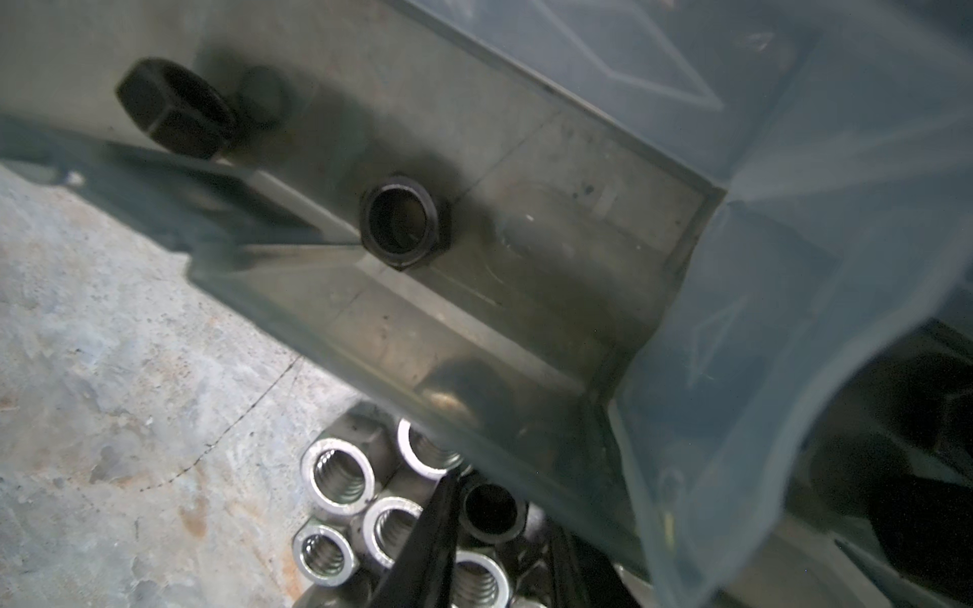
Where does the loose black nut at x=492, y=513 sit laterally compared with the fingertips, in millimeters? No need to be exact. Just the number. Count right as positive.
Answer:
-1
